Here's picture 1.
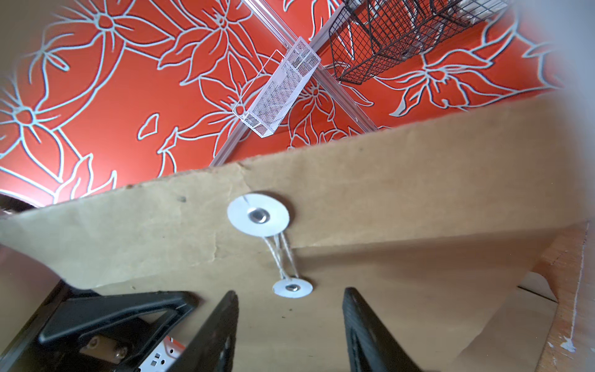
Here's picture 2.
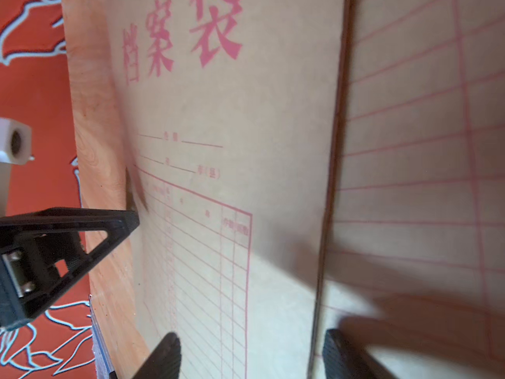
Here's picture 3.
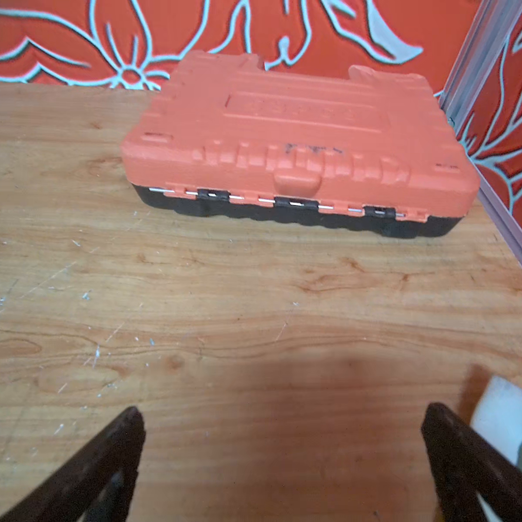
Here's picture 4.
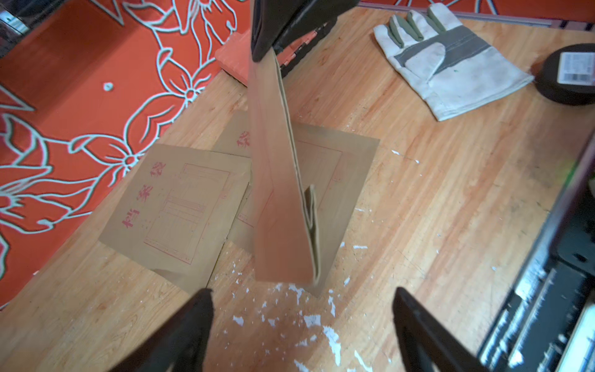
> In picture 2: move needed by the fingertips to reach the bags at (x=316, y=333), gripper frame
right 0.023 metres / up 0.002 metres / forward 0.004 metres
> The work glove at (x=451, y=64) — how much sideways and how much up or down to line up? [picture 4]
right 0.252 metres / up 0.092 metres
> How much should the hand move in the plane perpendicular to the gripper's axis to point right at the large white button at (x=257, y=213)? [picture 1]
left 0.016 metres / up 0.034 metres
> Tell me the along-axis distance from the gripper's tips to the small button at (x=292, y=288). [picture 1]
roughly 0.025 metres
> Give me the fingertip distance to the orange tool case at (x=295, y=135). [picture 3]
roughly 0.197 metres
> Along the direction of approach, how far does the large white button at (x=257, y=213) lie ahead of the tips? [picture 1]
roughly 0.015 metres
